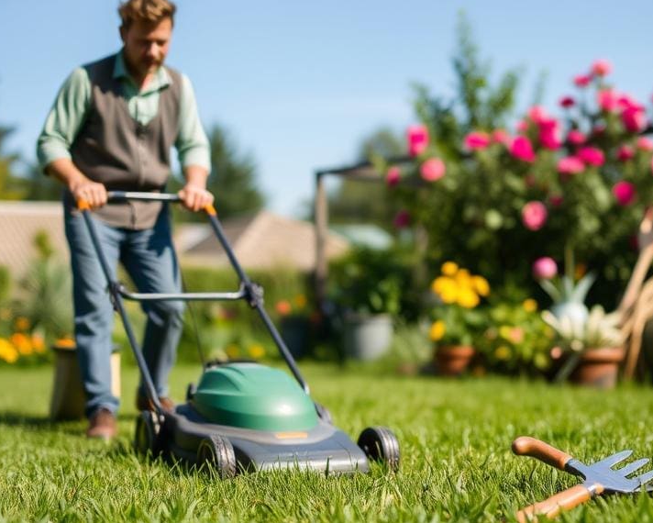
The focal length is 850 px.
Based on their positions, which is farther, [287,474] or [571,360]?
[571,360]

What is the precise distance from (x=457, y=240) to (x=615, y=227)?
1424mm

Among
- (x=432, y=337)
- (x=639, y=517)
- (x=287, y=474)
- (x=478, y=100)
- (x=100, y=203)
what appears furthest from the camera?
(x=478, y=100)

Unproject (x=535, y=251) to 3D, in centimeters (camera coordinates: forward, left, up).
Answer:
(687, -170, 8)

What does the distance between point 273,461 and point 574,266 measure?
4659 mm

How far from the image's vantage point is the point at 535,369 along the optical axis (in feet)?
20.3

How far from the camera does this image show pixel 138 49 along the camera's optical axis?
3.62 m

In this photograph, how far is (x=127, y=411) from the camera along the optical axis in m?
5.04

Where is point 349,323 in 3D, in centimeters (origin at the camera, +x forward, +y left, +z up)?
(871, -24, -63)

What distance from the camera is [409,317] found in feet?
29.2

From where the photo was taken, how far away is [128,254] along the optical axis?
397 centimetres

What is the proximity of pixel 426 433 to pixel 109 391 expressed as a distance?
1415mm

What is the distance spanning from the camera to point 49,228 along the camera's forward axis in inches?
1349

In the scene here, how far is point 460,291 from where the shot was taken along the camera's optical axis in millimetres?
6815

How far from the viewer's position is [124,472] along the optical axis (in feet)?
8.84

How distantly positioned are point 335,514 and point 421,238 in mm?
8869

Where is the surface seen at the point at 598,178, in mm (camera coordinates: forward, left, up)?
(6355, -2052, 626)

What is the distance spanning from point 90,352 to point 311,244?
3080 cm

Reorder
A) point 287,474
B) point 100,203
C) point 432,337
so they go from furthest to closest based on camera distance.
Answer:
point 432,337
point 100,203
point 287,474

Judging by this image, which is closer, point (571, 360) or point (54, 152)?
point (54, 152)

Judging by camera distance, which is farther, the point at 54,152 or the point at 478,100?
the point at 478,100

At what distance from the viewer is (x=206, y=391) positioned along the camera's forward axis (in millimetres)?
2960

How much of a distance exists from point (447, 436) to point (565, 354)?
2.79m
